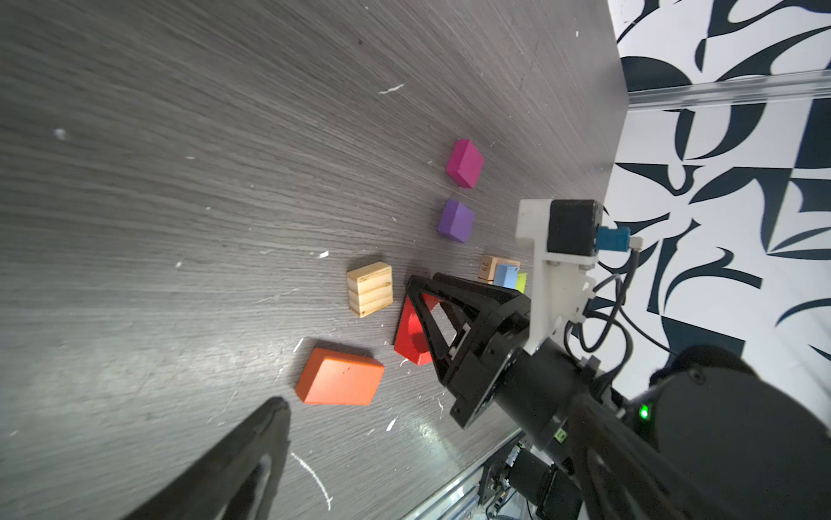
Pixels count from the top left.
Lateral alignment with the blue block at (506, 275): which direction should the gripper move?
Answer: right
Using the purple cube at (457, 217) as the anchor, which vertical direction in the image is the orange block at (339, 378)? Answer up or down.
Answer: down
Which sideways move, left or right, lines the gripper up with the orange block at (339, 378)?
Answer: left
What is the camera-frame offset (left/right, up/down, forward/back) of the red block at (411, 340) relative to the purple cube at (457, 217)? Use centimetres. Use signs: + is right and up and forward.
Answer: [-4.1, -9.9, -1.8]
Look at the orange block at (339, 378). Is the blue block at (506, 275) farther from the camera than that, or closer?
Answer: farther
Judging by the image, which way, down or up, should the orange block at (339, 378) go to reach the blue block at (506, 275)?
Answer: up
